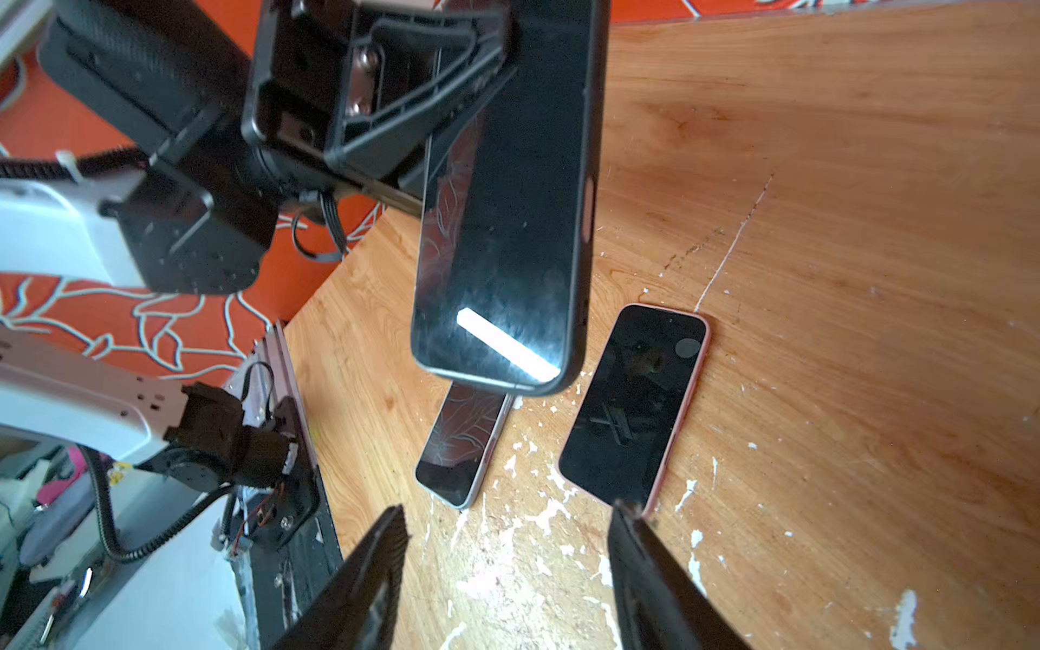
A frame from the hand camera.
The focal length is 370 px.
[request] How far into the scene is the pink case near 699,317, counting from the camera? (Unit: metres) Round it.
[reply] 0.28 metres
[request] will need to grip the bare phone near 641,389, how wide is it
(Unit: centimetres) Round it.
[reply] 7 centimetres
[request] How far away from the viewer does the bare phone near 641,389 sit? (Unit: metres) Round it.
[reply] 0.28 metres
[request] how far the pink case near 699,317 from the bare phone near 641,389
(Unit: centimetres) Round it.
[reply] 7 centimetres
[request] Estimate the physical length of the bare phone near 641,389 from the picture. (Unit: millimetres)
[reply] 148 millimetres
